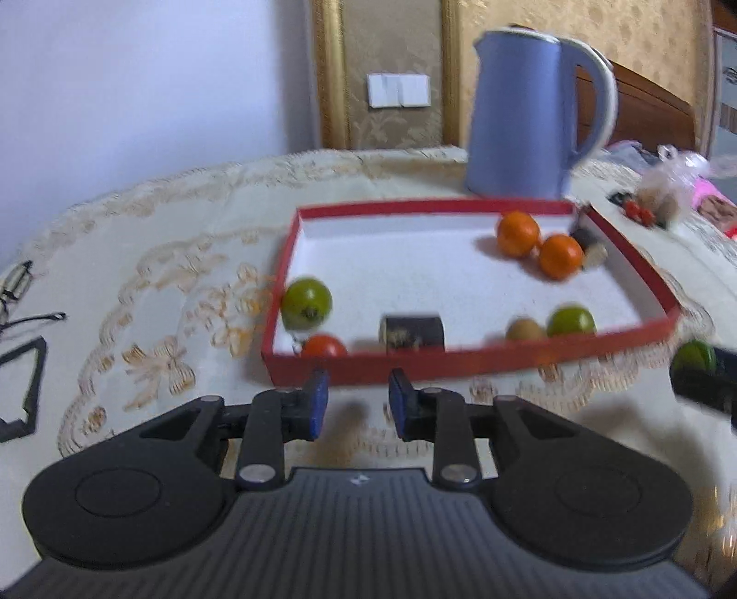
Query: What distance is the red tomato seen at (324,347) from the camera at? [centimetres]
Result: 19.0cm
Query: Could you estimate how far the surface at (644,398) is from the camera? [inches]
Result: 6.5in
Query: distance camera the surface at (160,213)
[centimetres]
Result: 43.3cm
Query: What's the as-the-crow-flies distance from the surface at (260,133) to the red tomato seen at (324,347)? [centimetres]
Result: 82.0cm
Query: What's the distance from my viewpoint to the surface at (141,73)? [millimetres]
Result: 617mm
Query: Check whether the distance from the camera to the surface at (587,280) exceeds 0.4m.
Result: no
